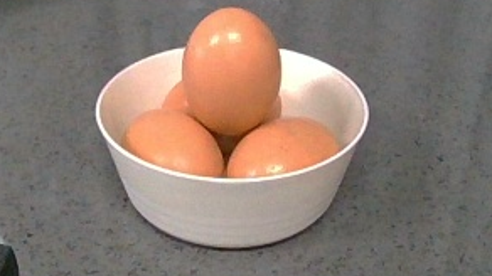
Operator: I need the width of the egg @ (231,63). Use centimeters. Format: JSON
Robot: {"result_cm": 4.2}
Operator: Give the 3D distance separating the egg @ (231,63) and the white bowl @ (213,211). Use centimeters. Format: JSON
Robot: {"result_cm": 6.2}
